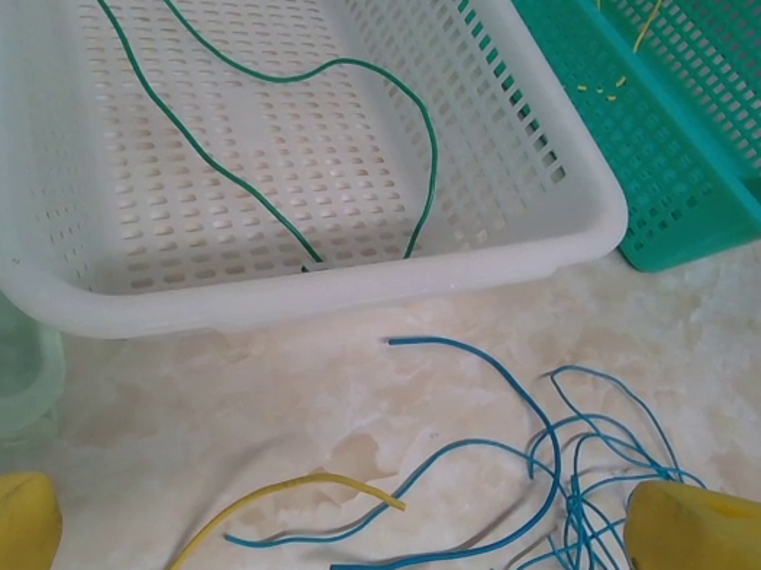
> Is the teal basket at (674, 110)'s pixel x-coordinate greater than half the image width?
yes
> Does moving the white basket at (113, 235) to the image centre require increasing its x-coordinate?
yes
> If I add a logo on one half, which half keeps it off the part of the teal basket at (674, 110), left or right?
left
